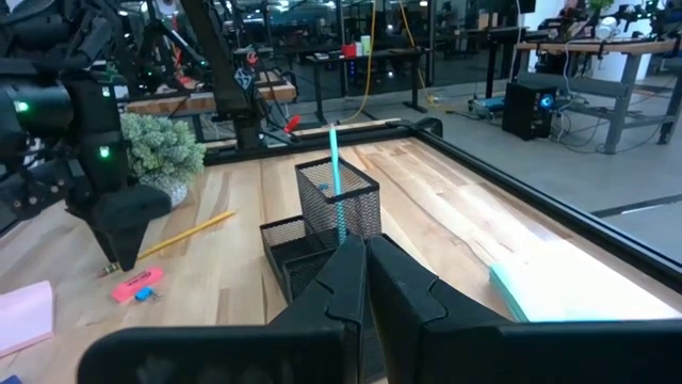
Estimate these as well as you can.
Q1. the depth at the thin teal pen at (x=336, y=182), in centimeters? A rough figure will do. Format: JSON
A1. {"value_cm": 35}

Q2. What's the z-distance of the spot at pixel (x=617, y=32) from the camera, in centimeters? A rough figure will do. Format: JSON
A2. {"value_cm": 291}

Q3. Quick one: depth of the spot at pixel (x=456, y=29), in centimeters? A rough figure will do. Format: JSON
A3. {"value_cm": 460}

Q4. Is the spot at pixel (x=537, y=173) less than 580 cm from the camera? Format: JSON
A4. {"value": true}

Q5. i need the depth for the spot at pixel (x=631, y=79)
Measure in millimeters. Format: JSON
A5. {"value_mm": 2662}

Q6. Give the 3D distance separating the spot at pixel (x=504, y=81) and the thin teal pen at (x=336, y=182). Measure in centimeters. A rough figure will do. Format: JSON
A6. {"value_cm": 522}

